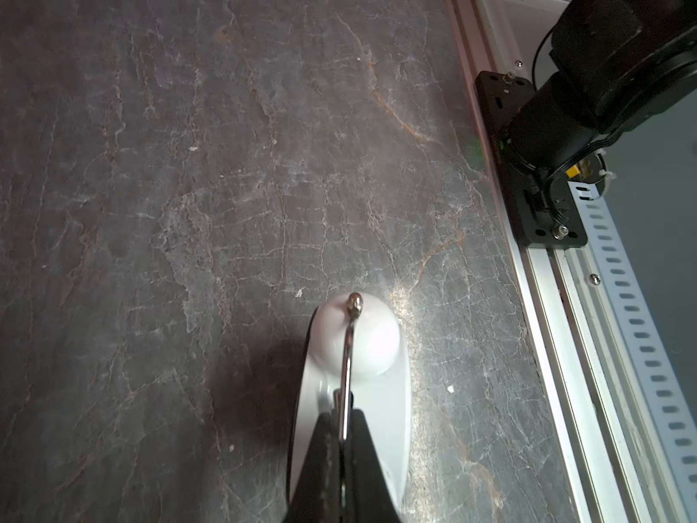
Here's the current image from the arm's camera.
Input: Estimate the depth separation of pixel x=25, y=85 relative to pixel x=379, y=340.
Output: Close to 0.106 m.
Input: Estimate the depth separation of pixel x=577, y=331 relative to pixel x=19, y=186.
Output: Close to 0.064 m.
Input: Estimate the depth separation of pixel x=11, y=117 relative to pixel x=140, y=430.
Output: Close to 0.043 m.
